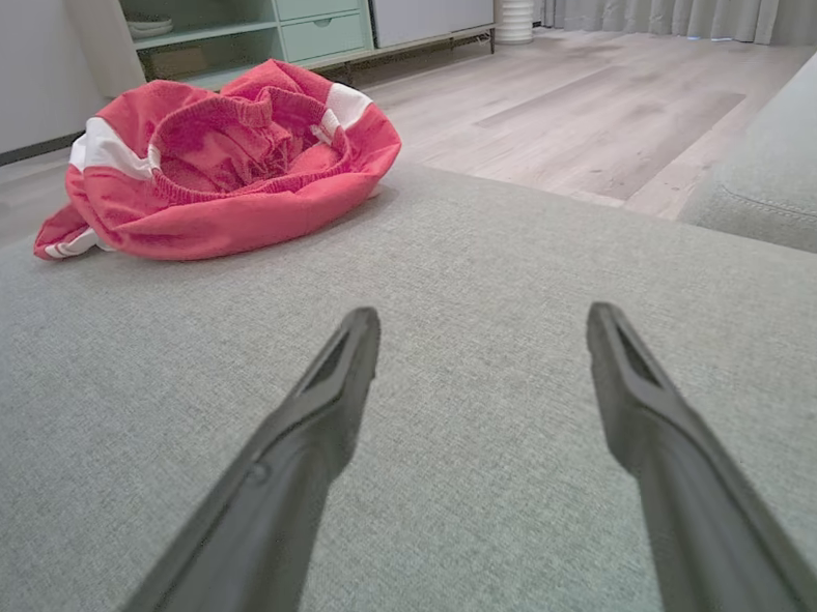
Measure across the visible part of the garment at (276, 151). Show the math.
Actual size ~ 24.1 cm
Edge pixels: (67, 191), (394, 130)
Apparent size = sqrt((394 - 67)**2 + (191 - 130)**2) = 333 px
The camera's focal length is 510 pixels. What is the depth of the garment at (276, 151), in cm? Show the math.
Depth = focal length * actual size / apparent size = 510 * 24.1 / 333 = 36.9 cm
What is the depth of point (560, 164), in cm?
150.6
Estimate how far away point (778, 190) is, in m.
0.497
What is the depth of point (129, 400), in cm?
23.9
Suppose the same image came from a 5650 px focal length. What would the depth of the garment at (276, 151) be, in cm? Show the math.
Depth = focal length * actual size / apparent size = 5650 * 24.1 / 333 = 408.9 cm
